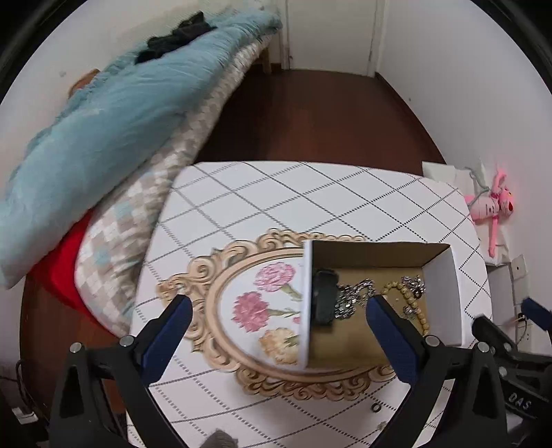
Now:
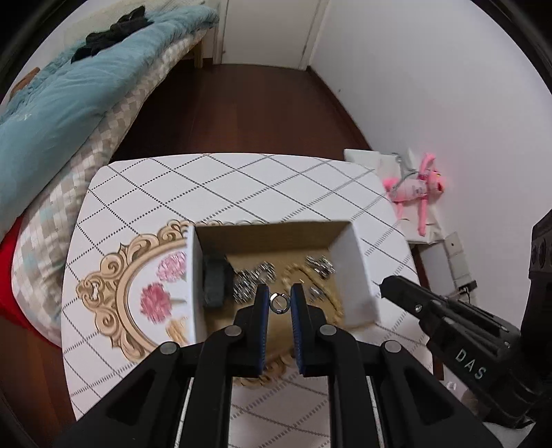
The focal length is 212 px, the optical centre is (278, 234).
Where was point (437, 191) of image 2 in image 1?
[508, 210]
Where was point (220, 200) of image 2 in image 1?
[323, 212]
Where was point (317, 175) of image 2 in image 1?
[411, 193]
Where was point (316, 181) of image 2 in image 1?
[411, 198]
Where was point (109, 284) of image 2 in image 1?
[197, 287]
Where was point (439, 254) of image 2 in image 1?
[504, 277]
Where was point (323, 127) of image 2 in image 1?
[398, 137]
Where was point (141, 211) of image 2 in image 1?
[238, 216]
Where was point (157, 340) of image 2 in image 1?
[247, 349]
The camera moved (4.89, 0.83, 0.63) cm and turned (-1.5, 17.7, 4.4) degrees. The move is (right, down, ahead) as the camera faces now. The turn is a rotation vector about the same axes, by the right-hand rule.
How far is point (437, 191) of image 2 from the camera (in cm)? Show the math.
In image 1: (508, 210)
Lens distortion: too large to triangulate
Depth by eye ~ 58.6 cm
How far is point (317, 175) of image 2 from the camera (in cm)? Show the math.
In image 1: (411, 193)
Lens distortion: too large to triangulate
Depth by eye ~ 34.6 cm
